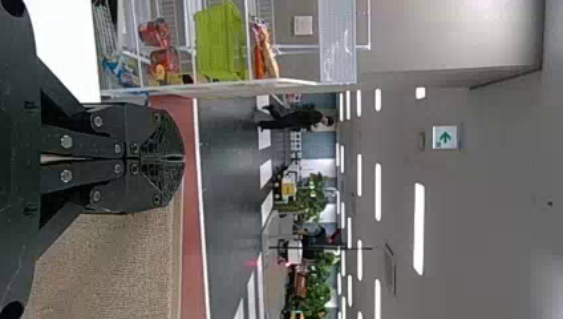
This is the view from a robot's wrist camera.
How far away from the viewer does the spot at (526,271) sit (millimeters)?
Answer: 2044 millimeters.
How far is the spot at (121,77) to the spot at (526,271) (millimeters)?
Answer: 2914 millimeters.
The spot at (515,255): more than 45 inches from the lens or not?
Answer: Yes.
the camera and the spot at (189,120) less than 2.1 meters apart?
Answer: No.
